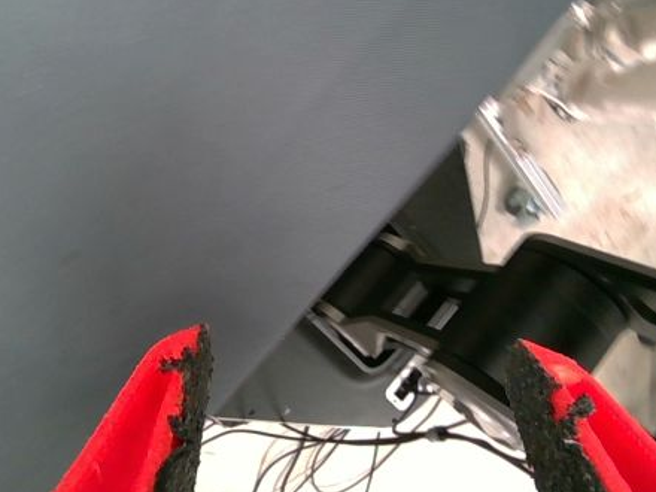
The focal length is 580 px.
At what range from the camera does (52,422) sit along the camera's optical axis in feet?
0.686

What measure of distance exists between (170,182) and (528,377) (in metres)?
0.156

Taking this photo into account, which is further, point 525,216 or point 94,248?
point 525,216

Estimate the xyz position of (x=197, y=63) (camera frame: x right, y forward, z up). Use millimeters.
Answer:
(-48, 207, 67)

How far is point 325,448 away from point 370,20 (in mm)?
1288

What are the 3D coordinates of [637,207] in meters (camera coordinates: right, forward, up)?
(0.938, 1.782, 0.117)

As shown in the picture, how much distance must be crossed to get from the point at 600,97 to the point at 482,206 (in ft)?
1.227

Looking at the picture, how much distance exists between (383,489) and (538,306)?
113.9cm

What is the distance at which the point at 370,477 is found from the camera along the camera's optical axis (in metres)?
1.472

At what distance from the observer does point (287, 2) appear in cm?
21.7

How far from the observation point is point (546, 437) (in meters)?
0.083

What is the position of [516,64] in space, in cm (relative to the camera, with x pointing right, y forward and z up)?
(8.9, 27.4, 8.6)

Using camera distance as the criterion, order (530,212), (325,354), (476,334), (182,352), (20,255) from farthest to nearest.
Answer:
(530,212) > (325,354) > (476,334) > (20,255) > (182,352)

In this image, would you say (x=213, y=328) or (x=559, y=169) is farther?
(x=559, y=169)

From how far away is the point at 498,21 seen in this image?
0.264 m

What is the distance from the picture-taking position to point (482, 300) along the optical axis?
0.548 metres

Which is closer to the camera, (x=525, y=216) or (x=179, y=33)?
(x=179, y=33)

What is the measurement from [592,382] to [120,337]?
17.6 cm

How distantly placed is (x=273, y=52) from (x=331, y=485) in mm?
1365

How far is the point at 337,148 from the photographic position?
0.240 metres

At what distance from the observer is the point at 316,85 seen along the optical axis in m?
0.230

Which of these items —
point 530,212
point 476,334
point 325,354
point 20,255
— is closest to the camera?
point 20,255

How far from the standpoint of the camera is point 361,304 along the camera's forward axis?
88.1 cm
